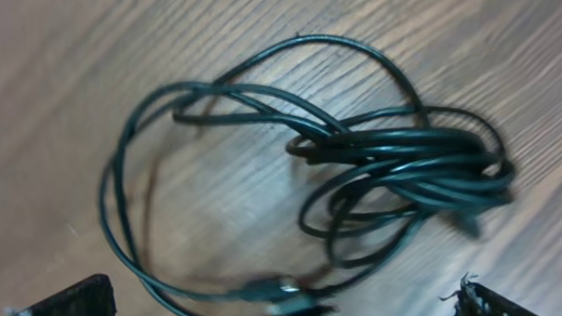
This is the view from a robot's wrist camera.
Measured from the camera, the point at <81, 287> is 3.2 in away.
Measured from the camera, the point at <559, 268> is 8.0 in away.
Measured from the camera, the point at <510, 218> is 8.2 in away.
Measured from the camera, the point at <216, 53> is 9.4 in away.
